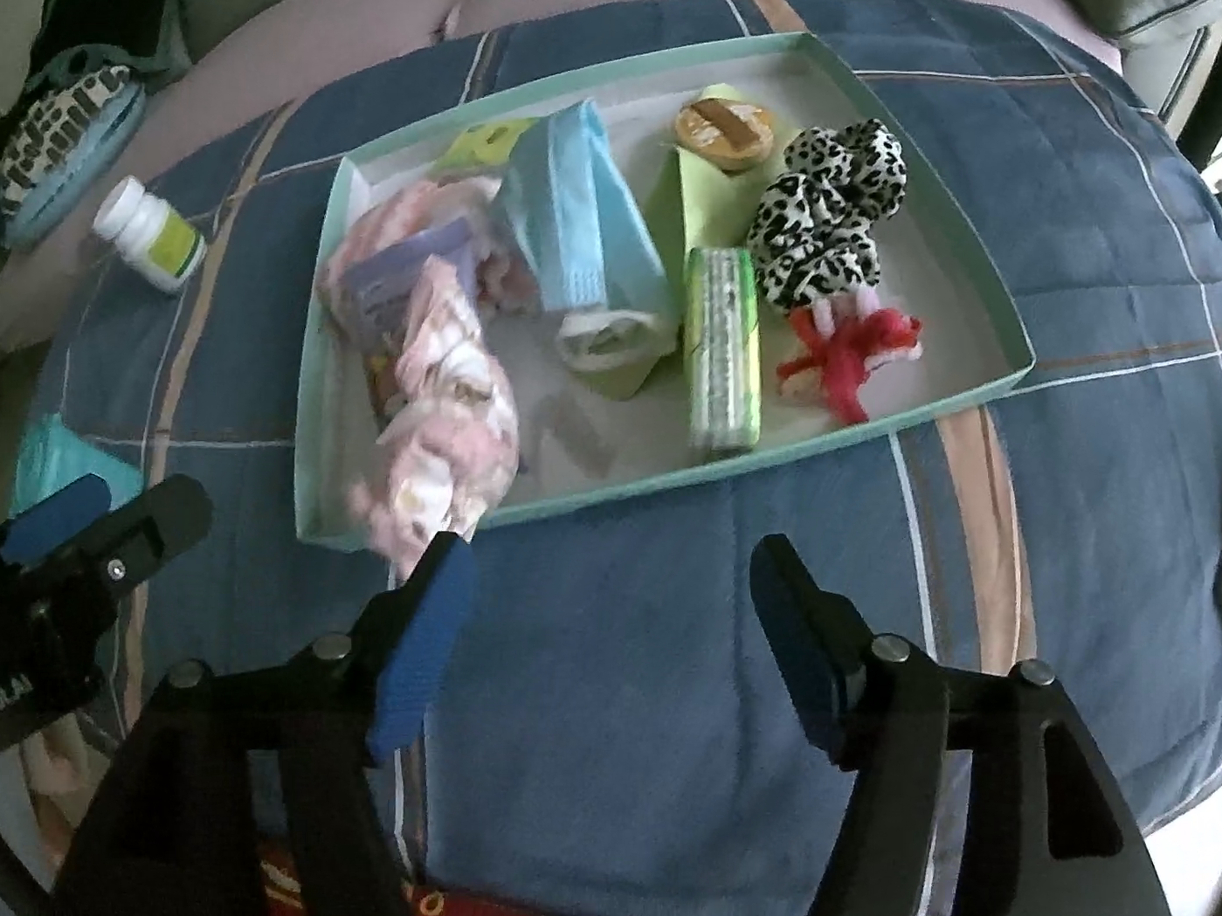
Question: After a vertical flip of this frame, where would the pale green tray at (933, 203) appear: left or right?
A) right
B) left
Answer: A

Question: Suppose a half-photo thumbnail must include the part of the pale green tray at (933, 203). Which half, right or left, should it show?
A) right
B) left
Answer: A

